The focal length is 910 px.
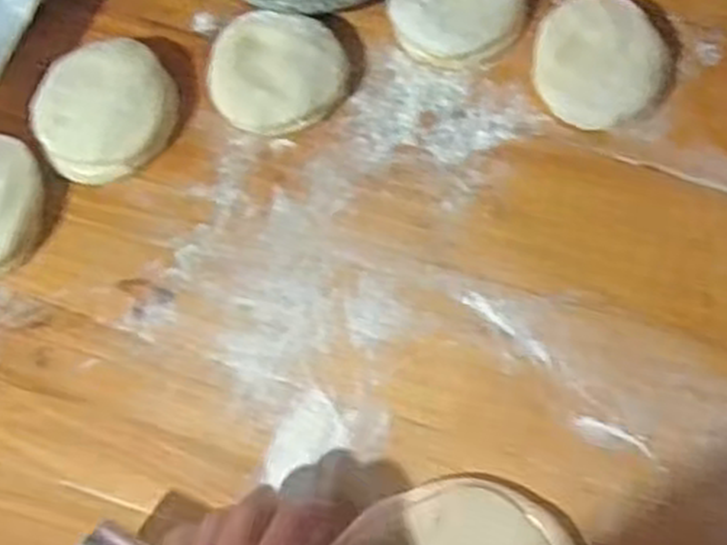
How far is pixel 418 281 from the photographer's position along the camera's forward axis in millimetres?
618

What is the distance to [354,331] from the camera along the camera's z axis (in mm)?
610

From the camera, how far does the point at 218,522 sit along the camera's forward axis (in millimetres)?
524

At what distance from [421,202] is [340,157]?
69mm

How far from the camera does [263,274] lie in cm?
63.3

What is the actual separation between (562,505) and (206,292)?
26.9 centimetres

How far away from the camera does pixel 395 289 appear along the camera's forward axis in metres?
0.618

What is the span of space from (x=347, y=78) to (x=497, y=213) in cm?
15.2

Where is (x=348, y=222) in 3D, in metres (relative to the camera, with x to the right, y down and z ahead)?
(-0.009, -0.036, 0.637)

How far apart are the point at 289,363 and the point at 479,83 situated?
0.788 ft

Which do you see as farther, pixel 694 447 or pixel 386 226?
pixel 386 226

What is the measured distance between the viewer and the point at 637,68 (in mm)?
607

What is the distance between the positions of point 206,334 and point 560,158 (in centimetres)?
26.9

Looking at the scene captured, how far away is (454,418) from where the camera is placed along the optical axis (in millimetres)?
589

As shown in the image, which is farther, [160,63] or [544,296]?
[160,63]

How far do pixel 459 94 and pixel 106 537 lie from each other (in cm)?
36.0

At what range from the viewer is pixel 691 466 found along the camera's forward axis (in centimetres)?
55.2

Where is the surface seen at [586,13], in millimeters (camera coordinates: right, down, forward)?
(159, -184, 617)

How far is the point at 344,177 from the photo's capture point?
2.132 feet

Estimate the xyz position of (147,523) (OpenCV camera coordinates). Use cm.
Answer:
(-12.8, 15.0, 60.0)

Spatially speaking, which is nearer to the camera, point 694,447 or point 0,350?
point 694,447
